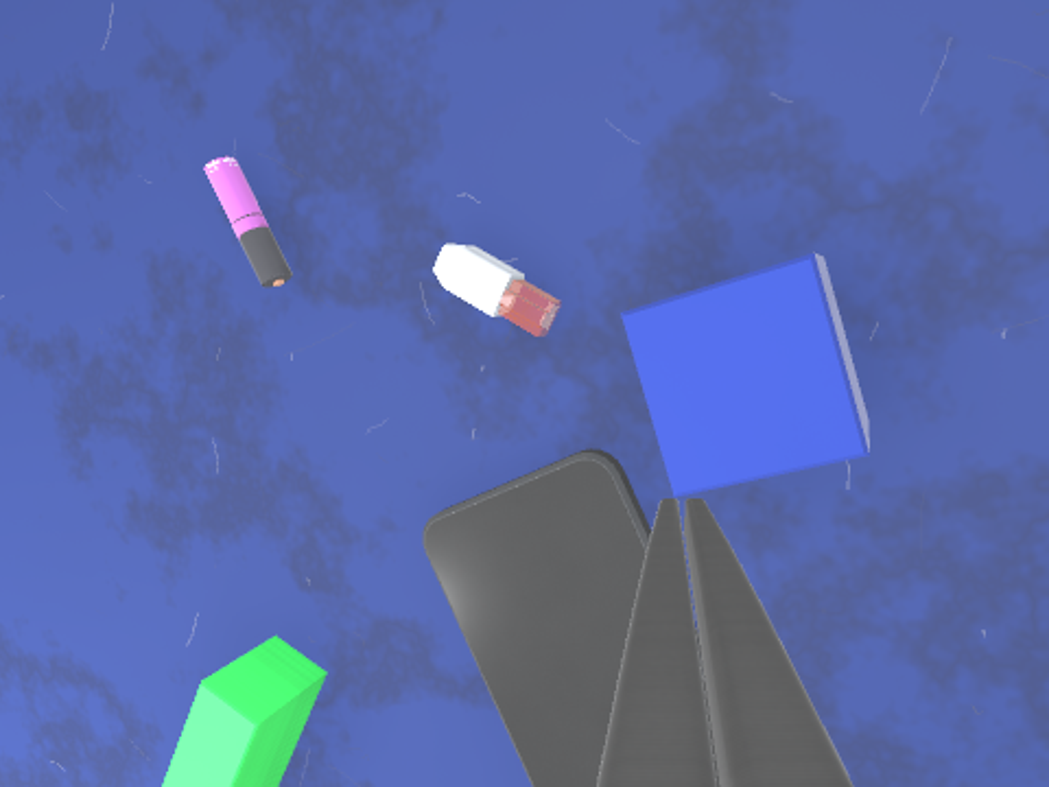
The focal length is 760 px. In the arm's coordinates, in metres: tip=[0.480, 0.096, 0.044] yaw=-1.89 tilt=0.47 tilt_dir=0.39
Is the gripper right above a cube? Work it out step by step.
Cube: pixel (750, 377)
Going straight down, the gripper lands at: (752, 419)
Gap right in the picture ≈ 0.000 m
Gap up in the picture ≈ 0.009 m
Picture right, in the arm's axes = (cos(yaw), sin(yaw)) = (cos(-1.89), sin(-1.89)) = (-0.314, -0.949)
Picture up, in the arm's axes = (-sin(yaw), cos(yaw)) = (0.949, -0.314)
Move = gap right × picture right + gap up × picture up = 0.000 × (-0.314, -0.949) + 0.009 × (0.949, -0.314) = (0.009, -0.003) m
New position = tip + move = (0.480, 0.096) + (0.009, -0.003) = (0.489, 0.093) m
Distance to move = √(0.009² + (-0.003)²) = 0.009 m
Lined up (within 0.02 m)? 0.009 < 0.02, so yes
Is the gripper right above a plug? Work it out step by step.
Plug: pixel (494, 287)
Going straight down, the gripper lands at: (752, 419)
Gap right in the picture ≈ -0.080 m
Gap up in the picture ≈ 0.029 m
Picture right, in the arm's axes = (cos(yaw), sin(yaw)) = (cos(-1.89), sin(-1.89)) = (-0.314, -0.949)
Picture up, in the arm's axes = (-sin(yaw), cos(yaw)) = (0.949, -0.314)
Move = gap right × picture right + gap up × picture up = -0.080 × (-0.314, -0.949) + 0.029 × (0.949, -0.314) = (0.053, 0.067) m
New position = tip + move = (0.480, 0.096) + (0.053, 0.067) = (0.533, 0.163) m
Distance to move = √(0.053² + 0.067²) = 0.085 m
Lined up (within 0.02 m)? 0.085 ≥ 0.02, so no
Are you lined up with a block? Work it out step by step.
Block: pixel (248, 720)
Going straight down, the gripper lands at: (752, 419)
Gap right in the picture ≈ -0.163 m
Gap up in the picture ≈ -0.111 m
Picture right, in the arm's axes = (cos(yaw), sin(yaw)) = (cos(-1.89), sin(-1.89)) = (-0.314, -0.949)
Picture up, in the arm's axes = (-sin(yaw), cos(yaw)) = (0.949, -0.314)
Move = gap right × picture right + gap up × picture up = -0.163 × (-0.314, -0.949) + (-0.111) × (0.949, -0.314) = (-0.054, 0.190) m
New position = tip + move = (0.480, 0.096) + (-0.054, 0.190) = (0.426, 0.286) m
Distance to move = √((-0.054)² + 0.190²) = 0.198 m
Lined up (within 0.02 m)? 0.198 ≥ 0.02, so no
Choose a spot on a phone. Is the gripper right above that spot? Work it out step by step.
Phone: pixel (549, 604)
Going straight down, the gripper lands at: (752, 419)
Gap right in the picture ≈ -0.067 m
Gap up in the picture ≈ -0.071 m
Picture right, in the arm's axes = (cos(yaw), sin(yaw)) = (cos(-1.89), sin(-1.89)) = (-0.314, -0.949)
Picture up, in the arm's axes = (-sin(yaw), cos(yaw)) = (0.949, -0.314)
Move = gap right × picture right + gap up × picture up = -0.067 × (-0.314, -0.949) + (-0.071) × (0.949, -0.314) = (-0.046, 0.086) m
New position = tip + move = (0.480, 0.096) + (-0.046, 0.086) = (0.434, 0.182) m
Distance to move = √((-0.046)² + 0.086²) = 0.098 m
Lined up (within 0.02 m)? 0.098 ≥ 0.02, so no
